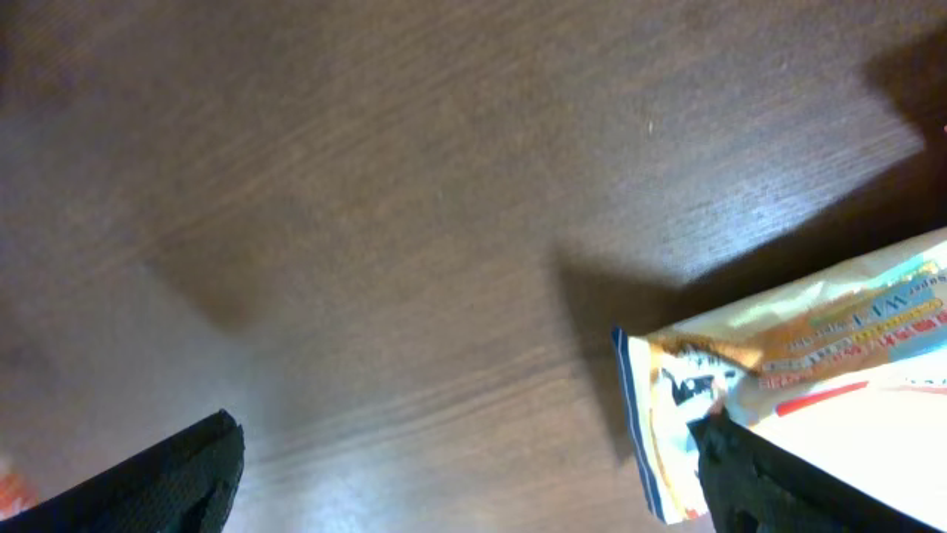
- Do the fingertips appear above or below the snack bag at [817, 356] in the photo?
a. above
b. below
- b
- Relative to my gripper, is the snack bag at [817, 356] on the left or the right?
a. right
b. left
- a
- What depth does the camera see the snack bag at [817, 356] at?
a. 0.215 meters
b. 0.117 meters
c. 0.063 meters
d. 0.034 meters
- a
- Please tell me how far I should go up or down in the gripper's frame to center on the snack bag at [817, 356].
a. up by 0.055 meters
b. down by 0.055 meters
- b
